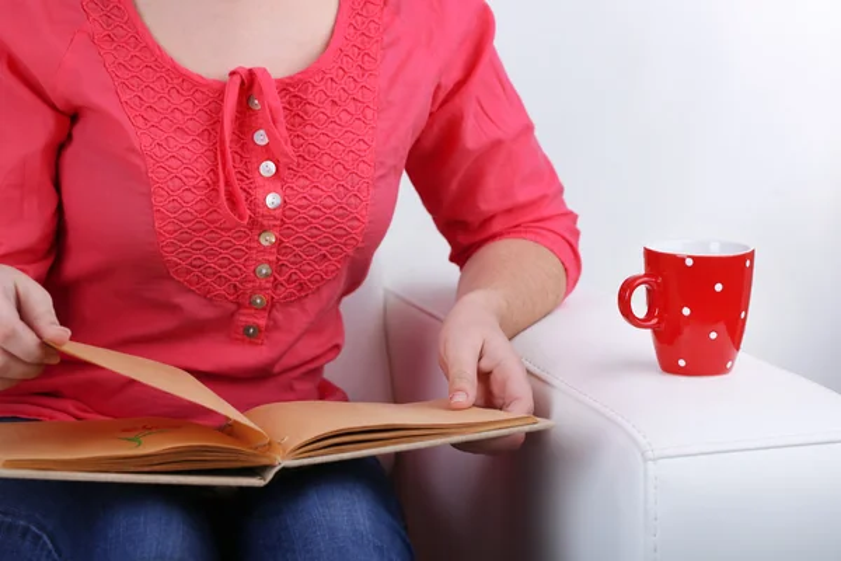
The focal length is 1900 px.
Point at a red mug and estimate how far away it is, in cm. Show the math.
Pixel: (693, 303)
Endpoints: (690, 375), (697, 240)
Span in the image = √((697 - 690)² + (375 - 240)²) = 135 px
Physical span ≈ 10.0 cm
Depth = focal length · physical span / span in the image = 1900 · 10.0 / 135 = 140.7 cm
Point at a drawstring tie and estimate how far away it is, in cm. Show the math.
Pixel: (268, 125)
Endpoints: (236, 222), (261, 69)
Span in the image = √((261 - 236)² + (222 - 69)²) = 155 px
Physical span ≈ 12.1 cm
Depth = focal length · physical span / span in the image = 1900 · 12.1 / 155 = 148.3 cm
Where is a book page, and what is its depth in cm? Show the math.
Pixel: (373, 420)
Endpoints: (253, 420), (536, 420)
Span in the image = 536 - 253 = 283 px
Physical span ≈ 20.0 cm
Depth = focal length · physical span / span in the image = 1900 · 20.0 / 283 = 134.3 cm
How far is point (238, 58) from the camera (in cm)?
151.1
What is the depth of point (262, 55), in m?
1.519
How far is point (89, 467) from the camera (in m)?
1.263
